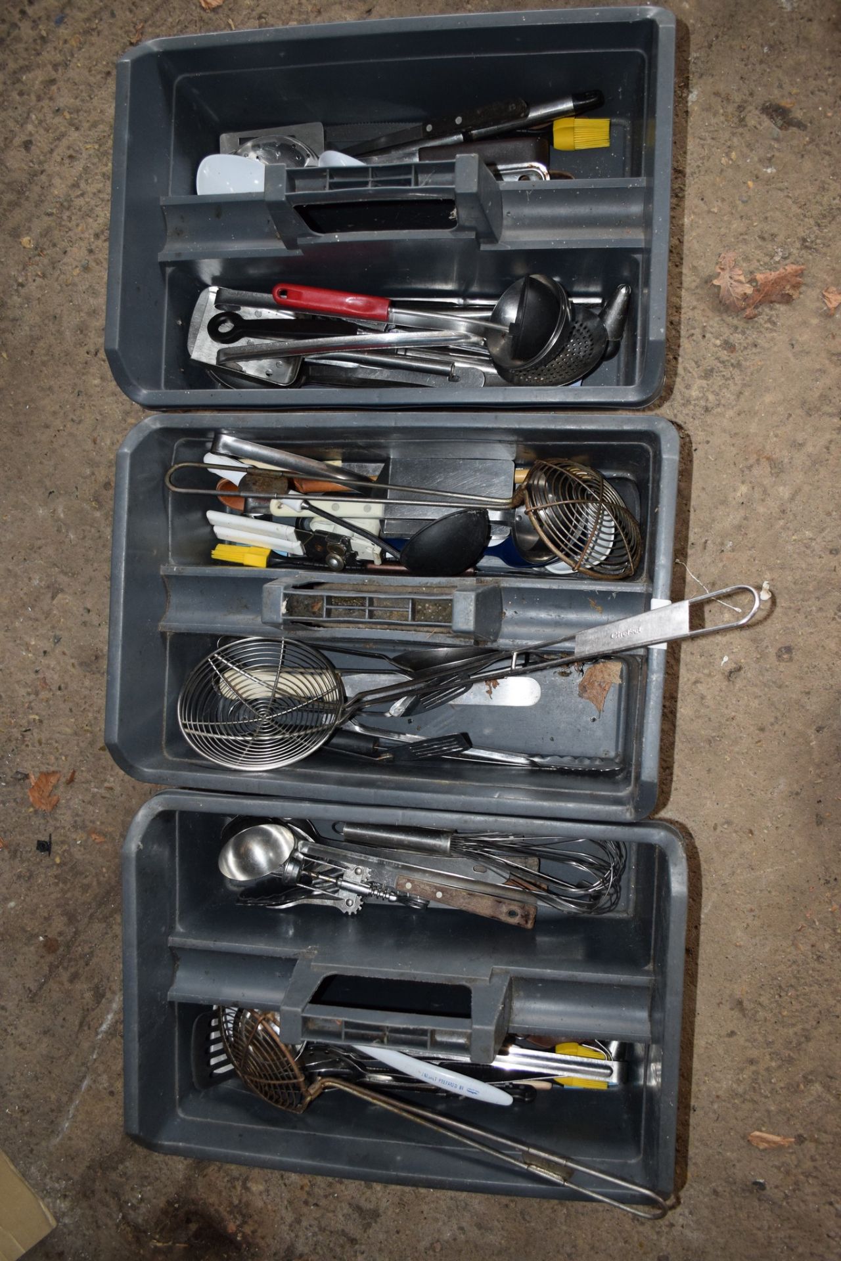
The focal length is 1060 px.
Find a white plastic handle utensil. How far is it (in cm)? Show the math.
Position in the image: (436, 1076)
Opposite edges: (355, 1044), (511, 1103)
Size in pixels = sqrt((511 - 355)^2 + (1103 - 1044)^2) = 167 px
Actual size ≈ 13.6 cm
Distance = focal length * actual size / size in pixels = 1060 * 13.6 / 167 = 86.3 cm
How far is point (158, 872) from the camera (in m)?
0.894
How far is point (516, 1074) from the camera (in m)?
0.921
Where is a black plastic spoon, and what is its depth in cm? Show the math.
Position in the image: (430, 542)
Opposite edges: (301, 507), (485, 545)
Size in pixels = sqrt((485 - 301)^2 + (545 - 507)^2) = 188 px
Actual size ≈ 15.2 cm
Distance = focal length * actual size / size in pixels = 1060 * 15.2 / 188 = 85.7 cm
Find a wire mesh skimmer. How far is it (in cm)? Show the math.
Position in the image: (314, 696)
Opposite edges: (178, 716), (758, 605)
Size in pixels = sqrt((758 - 178)^2 + (716 - 605)^2) = 591 px
Actual size ≈ 50.3 cm
Distance = focal length * actual size / size in pixels = 1060 * 50.3 / 591 = 90.2 cm
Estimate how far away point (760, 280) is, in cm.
100.1
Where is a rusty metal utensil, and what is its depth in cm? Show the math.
Position in the image: (297, 1095)
Opposite edges: (222, 1038), (665, 1212)
Size in pixels = sqrt((665 - 222)^2 + (1212 - 1038)^2) = 476 px
Actual size ≈ 41.2 cm
Distance = focal length * actual size / size in pixels = 1060 * 41.2 / 476 = 91.7 cm
